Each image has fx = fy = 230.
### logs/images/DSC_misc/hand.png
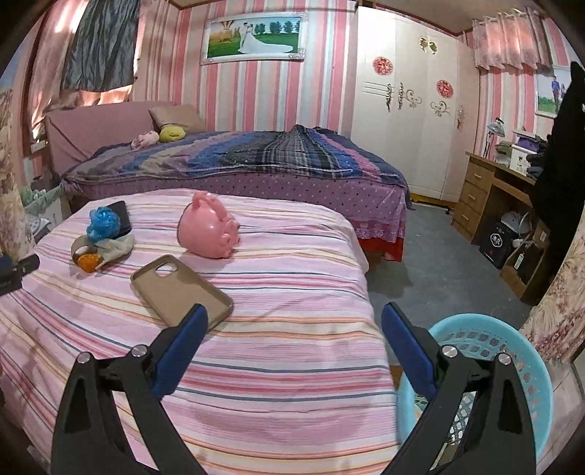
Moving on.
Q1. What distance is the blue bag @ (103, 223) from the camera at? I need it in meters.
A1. approximately 0.272 metres

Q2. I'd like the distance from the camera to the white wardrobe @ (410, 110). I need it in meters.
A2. approximately 1.783 metres

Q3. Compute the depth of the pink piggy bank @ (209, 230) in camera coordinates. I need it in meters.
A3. approximately 0.277 metres

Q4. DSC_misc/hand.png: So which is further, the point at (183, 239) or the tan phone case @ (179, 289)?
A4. the point at (183, 239)

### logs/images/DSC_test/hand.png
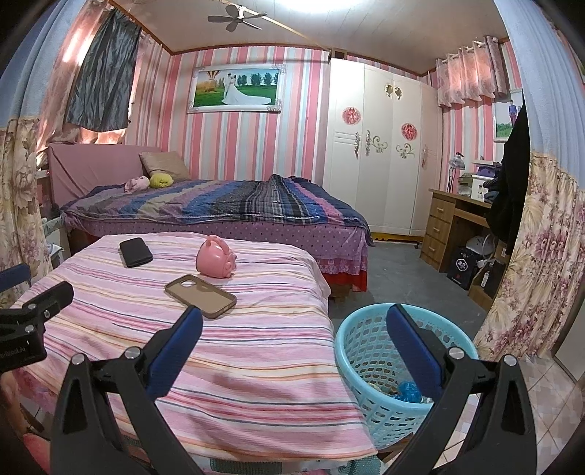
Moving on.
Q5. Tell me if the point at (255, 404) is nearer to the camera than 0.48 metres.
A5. yes

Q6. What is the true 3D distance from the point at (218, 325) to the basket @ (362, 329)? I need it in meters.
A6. approximately 0.255 metres

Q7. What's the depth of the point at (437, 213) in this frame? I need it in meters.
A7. approximately 1.840 metres

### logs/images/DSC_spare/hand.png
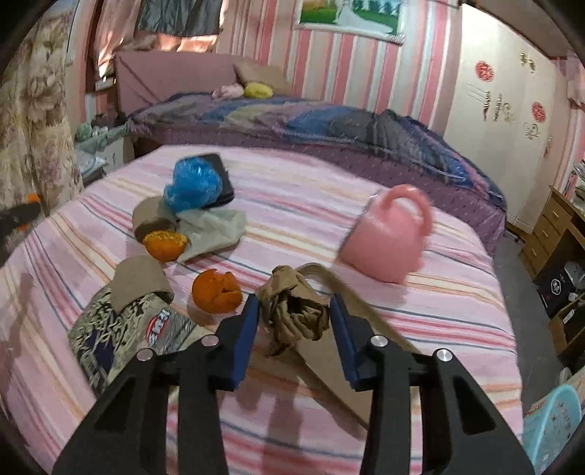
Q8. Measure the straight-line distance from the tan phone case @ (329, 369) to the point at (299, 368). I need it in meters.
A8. approximately 0.020 metres

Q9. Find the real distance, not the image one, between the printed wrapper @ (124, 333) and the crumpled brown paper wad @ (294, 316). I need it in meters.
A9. approximately 0.116 metres

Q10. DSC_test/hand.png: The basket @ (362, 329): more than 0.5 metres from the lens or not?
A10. no

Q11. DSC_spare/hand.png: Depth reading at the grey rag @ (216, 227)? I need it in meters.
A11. approximately 0.219 metres

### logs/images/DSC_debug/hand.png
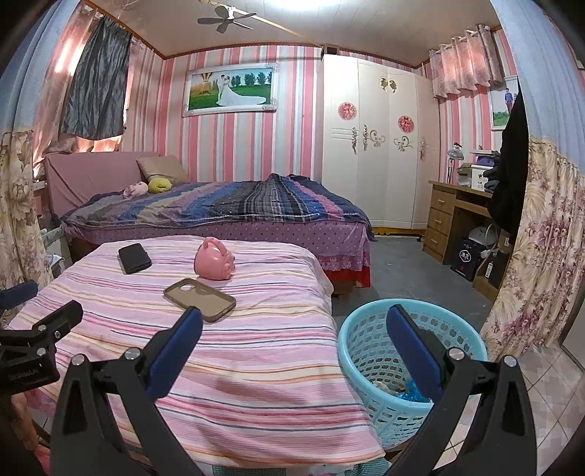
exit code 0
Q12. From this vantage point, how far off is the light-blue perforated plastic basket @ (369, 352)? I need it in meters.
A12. approximately 0.395 metres

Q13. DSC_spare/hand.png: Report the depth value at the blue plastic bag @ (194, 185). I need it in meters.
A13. approximately 0.210 metres

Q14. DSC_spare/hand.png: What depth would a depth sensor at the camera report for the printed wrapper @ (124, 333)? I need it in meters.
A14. approximately 0.110 metres

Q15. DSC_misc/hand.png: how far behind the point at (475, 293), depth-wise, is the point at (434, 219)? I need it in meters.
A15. approximately 0.899 metres

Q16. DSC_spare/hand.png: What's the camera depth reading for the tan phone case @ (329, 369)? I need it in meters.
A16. approximately 0.134 metres

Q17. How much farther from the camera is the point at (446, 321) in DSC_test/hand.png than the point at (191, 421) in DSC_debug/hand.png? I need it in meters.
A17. 0.174 metres

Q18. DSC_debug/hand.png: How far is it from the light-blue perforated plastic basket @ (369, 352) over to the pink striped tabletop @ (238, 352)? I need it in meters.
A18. approximately 0.269 metres

